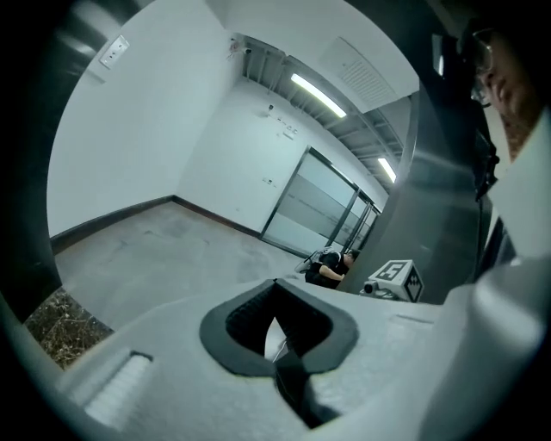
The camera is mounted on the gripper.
is the point at (325, 169) more distant from the lens than the person located at (331, 268)

Yes.

Which sits in front relative to the camera, the point at (232, 194) or the point at (159, 159)?

The point at (159, 159).

If I drew a straight line from the person located at (331, 268) to the point at (325, 169), how long would it be?

2.68 m.

What's the depth of the point at (219, 159) in this frame?

2.57 m.

By how much does the camera's distance to the point at (351, 147) exceed its distance to the point at (170, 176)?

1.15 m.

Now find how far the point at (170, 176) is from the point at (276, 116).

2.64 m.

